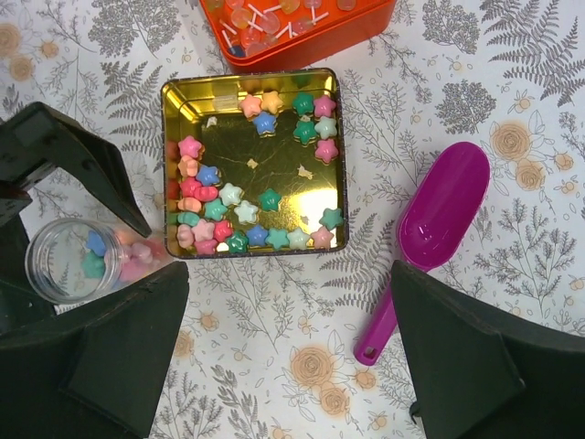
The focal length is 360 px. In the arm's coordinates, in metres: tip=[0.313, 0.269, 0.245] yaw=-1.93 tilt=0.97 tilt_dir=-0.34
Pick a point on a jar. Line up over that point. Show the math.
Jar: at (79, 261)
Spot straight below the gripper: (300, 262)
Gap right in the picture: about -0.170 m
Gap up in the picture: about 0.003 m
Picture right, in the arm's axes = (cos(yaw), sin(yaw)) = (cos(-1.93), sin(-1.93)) = (-0.352, -0.936)
Picture up, in the arm's axes = (-sin(yaw), cos(yaw)) = (0.936, -0.352)
Move = gap right * picture right + gap up * picture up = -0.170 * (-0.352, -0.936) + 0.003 * (0.936, -0.352) = (0.063, 0.158) m
New position = tip + move = (0.313, 0.269) + (0.063, 0.158) = (0.376, 0.427) m
Distance to move = sqrt(0.063^2 + 0.158^2) = 0.170 m
Lined up before the move (within 0.02 m)? 0.170 >= 0.02, so no
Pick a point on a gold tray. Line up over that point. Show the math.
Gold tray: at (309, 185)
Spot straight below the gripper: (300, 262)
Gap right in the picture: about 0.009 m
Gap up in the picture: about 0.080 m
Picture right, in the arm's axes = (cos(yaw), sin(yaw)) = (cos(-1.93), sin(-1.93)) = (-0.352, -0.936)
Picture up, in the arm's axes = (-sin(yaw), cos(yaw)) = (0.936, -0.352)
Move = gap right * picture right + gap up * picture up = 0.009 * (-0.352, -0.936) + 0.080 * (0.936, -0.352) = (0.072, -0.037) m
New position = tip + move = (0.313, 0.269) + (0.072, -0.037) = (0.385, 0.232) m
Distance to move = sqrt(0.072^2 + (-0.037)^2) = 0.081 m
Lined up before the move (within 0.02 m)? 0.081 >= 0.02, so no
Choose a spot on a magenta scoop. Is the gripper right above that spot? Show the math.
Magenta scoop: at (437, 217)
Spot straight below the gripper: (300, 262)
Gap right in the picture: about 0.131 m
Gap up in the picture: about 0.044 m
Picture right, in the arm's axes = (cos(yaw), sin(yaw)) = (cos(-1.93), sin(-1.93)) = (-0.352, -0.936)
Picture up, in the arm's axes = (-sin(yaw), cos(yaw)) = (0.936, -0.352)
Move = gap right * picture right + gap up * picture up = 0.131 * (-0.352, -0.936) + 0.044 * (0.936, -0.352) = (-0.005, -0.138) m
New position = tip + move = (0.313, 0.269) + (-0.005, -0.138) = (0.308, 0.131) m
Distance to move = sqrt((-0.005)^2 + (-0.138)^2) = 0.138 m
Lined up (within 0.02 m)? 0.138 >= 0.02, so no
